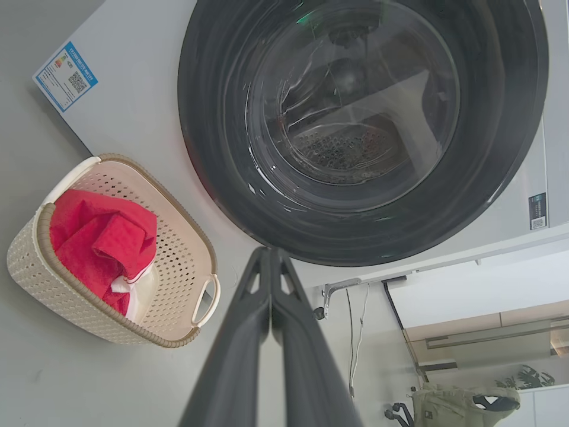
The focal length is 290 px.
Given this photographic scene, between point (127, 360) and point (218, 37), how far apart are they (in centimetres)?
50.5

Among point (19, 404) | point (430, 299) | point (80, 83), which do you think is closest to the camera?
point (19, 404)

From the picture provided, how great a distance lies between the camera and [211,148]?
425 mm

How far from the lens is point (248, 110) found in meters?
0.431

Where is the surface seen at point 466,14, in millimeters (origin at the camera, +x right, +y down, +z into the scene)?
(203, -222, 330)

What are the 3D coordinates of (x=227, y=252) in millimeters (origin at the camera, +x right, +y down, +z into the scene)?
(-111, 80, 569)

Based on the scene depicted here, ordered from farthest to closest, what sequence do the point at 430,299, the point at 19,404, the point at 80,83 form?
1. the point at 430,299
2. the point at 80,83
3. the point at 19,404

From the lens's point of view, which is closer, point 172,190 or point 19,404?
point 19,404

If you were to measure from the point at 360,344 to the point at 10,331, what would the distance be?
183.7 cm

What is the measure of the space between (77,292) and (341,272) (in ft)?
1.366

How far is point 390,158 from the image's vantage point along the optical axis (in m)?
0.452

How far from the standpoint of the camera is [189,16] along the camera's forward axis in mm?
374

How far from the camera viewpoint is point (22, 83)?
453 mm

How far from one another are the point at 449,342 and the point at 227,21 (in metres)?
4.329

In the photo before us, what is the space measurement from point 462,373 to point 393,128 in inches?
173.68

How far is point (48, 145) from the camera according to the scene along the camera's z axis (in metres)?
0.463

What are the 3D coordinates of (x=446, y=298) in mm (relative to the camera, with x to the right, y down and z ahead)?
(1883, 998, 3348)

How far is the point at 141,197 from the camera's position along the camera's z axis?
1.540ft

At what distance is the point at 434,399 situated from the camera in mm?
2311

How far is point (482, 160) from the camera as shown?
38.0 centimetres

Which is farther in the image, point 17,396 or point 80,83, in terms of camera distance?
point 80,83

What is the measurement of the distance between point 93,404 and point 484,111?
2.160 ft
